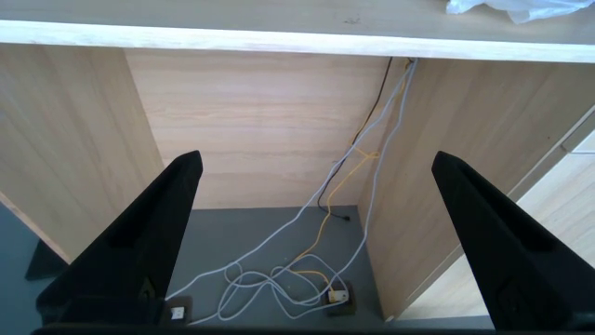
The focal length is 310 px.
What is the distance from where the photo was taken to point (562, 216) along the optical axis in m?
0.54

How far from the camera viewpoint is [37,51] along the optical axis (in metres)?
0.45

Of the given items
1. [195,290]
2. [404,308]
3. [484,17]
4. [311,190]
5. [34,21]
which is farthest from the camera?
[311,190]

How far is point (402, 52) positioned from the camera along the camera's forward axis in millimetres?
253

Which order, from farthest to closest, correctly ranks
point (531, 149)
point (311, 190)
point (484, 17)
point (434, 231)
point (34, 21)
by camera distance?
point (311, 190) → point (434, 231) → point (531, 149) → point (484, 17) → point (34, 21)

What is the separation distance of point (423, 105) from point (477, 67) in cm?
18.2

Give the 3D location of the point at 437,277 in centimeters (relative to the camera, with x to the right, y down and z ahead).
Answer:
(32.6, 23.9, 73.9)

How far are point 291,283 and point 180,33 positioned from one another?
3.172 ft

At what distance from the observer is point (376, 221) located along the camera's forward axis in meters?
1.08

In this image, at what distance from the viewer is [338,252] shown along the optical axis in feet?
3.76

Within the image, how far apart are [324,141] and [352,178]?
0.704ft

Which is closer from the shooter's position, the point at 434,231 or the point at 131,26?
the point at 131,26

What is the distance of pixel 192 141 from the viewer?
3.173ft

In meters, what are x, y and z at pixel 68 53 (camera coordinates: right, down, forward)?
(-0.394, -0.210, 0.531)

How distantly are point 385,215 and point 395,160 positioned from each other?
188 millimetres

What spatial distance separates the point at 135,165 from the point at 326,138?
1.815 feet

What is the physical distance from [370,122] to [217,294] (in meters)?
0.74

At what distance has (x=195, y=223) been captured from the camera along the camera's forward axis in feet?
3.87

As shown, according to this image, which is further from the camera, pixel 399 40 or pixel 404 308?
pixel 404 308

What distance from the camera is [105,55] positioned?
0.66 metres

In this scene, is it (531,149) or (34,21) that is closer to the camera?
(34,21)

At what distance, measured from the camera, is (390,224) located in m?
0.96

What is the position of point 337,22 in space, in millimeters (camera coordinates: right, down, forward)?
(31, -126, 257)
